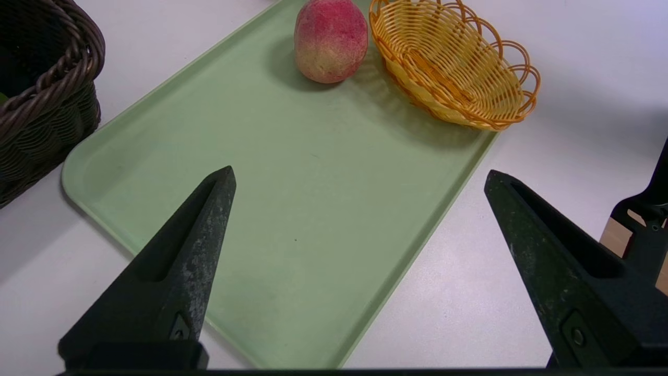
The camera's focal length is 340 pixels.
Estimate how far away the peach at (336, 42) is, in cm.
30.3
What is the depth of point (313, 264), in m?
0.275
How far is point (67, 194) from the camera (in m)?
0.266
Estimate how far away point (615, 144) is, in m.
0.377
